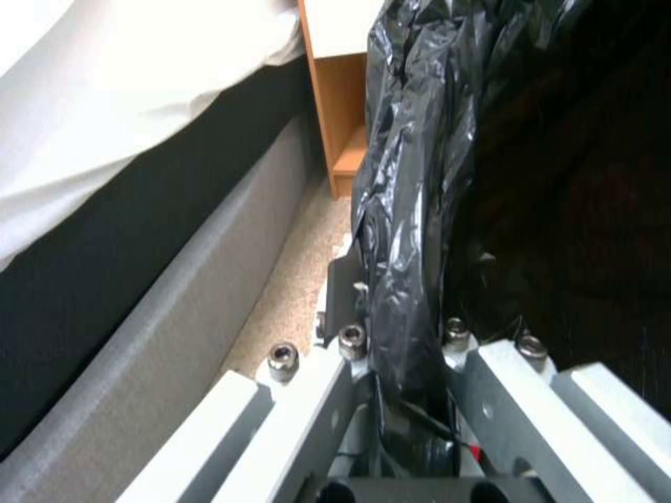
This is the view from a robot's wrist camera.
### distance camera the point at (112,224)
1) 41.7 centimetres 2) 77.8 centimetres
1)

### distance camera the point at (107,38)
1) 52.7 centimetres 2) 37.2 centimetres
2)

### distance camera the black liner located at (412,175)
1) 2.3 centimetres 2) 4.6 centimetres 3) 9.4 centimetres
3)

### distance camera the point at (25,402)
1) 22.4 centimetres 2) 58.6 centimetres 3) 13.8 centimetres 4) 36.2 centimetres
4)

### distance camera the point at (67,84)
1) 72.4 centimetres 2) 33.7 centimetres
2)

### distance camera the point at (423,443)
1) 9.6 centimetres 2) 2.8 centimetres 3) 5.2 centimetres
1)

